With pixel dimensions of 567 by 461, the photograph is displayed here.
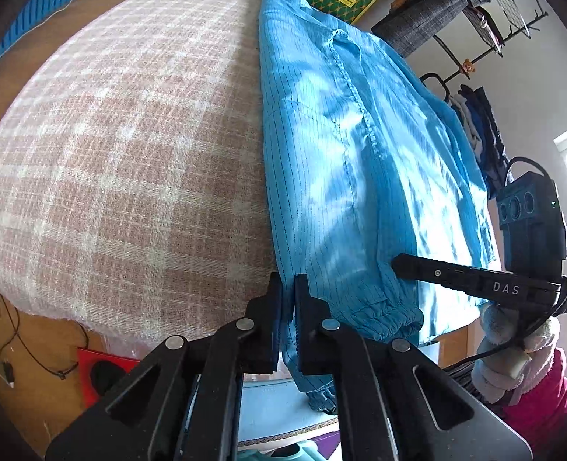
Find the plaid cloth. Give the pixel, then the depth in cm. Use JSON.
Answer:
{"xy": [132, 155], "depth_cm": 12.8}

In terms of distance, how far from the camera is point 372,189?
7.71 inches

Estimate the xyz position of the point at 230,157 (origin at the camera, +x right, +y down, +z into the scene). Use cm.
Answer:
(-3.9, -5.3, 15.7)

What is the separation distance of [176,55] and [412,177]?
0.31 meters

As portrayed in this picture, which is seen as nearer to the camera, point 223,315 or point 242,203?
point 223,315

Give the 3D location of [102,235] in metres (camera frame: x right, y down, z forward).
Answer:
(-0.111, 0.004, 0.108)

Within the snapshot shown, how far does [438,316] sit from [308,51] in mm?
364

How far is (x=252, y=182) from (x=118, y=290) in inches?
4.54

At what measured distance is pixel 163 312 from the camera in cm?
11.1

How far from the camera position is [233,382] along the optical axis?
0.182 feet

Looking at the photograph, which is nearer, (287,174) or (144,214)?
(144,214)

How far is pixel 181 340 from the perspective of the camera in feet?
0.23

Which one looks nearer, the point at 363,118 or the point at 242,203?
the point at 242,203

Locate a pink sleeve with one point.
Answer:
(541, 406)

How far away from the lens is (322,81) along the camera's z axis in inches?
8.49

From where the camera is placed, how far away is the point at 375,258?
174 mm

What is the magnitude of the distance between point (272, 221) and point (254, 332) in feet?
0.26

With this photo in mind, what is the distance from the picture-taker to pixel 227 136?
6.32 inches

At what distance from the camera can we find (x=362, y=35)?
0.38 m

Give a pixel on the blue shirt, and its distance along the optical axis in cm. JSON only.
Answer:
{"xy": [346, 166], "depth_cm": 19.0}
